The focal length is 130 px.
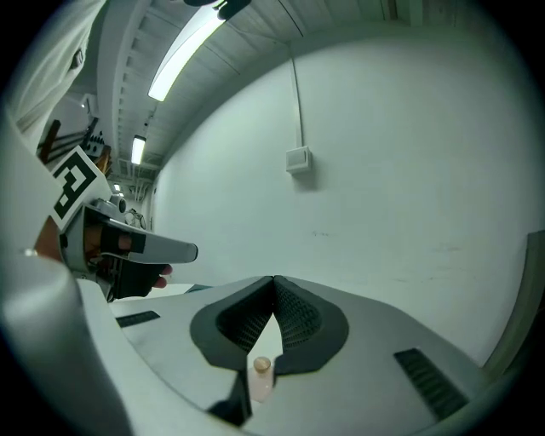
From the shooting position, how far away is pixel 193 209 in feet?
3.286

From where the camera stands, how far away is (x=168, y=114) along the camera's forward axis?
54.58 inches

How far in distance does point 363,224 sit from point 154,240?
1.547 feet

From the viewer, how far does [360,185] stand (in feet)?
1.195

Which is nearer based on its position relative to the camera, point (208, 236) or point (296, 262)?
point (296, 262)

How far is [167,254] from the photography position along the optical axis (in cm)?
10.2

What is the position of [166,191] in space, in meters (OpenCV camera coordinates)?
(-1.740, -0.400, 1.756)

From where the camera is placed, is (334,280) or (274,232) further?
(274,232)

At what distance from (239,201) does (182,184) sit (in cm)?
105.0

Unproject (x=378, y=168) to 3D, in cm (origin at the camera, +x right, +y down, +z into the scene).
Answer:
(34.4, -15.3, 33.2)

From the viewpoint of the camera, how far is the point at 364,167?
14.08 inches

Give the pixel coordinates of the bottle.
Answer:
(262, 375)

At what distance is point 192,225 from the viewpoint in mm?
999

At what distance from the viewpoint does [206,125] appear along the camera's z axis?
1088 millimetres

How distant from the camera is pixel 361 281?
0.334m

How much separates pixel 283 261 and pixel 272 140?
22.13 inches

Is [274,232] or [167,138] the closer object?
[274,232]

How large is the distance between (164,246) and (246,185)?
22.58 inches
